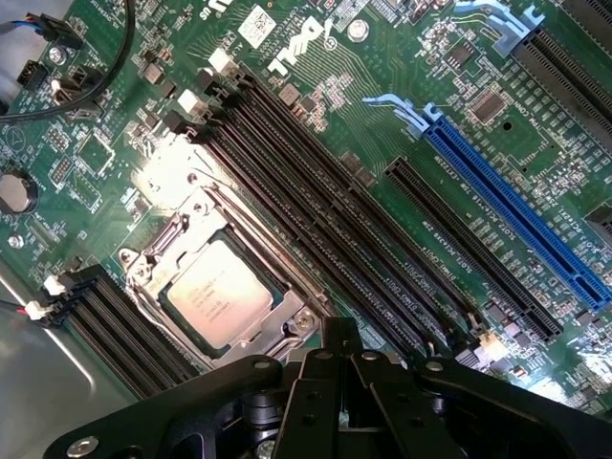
is the camera less than 14 inches away from the cpu at [219, 289]
True or false? -> true
What depth does the camera see the spot at [21, 68] at? No need to be exact. Use a full sentence. -> In camera coordinates, the spot at [21, 68] has a depth of 8 inches.
Looking at this photo, is the spot at [572, 229] or the spot at [109, 202] farther from where the picture was taken? Use a full sentence. -> For the spot at [572, 229] versus the spot at [109, 202], the deeper object is the spot at [109, 202].
How far away from the viewer does the spot at [185, 314] sit? No need to be exact. Use a full sentence. -> The spot at [185, 314] is at a depth of 7 inches.
Which has the larger distance to the camera, the spot at [579, 90] or the spot at [338, 64]? Use a full sentence. -> Of the two, the spot at [579, 90] and the spot at [338, 64], the farther is the spot at [338, 64].
Need depth of the spot at [310, 31] from the camera. No need to be exact. Use a full sentence. -> From the lens, the spot at [310, 31] is about 6 inches away.
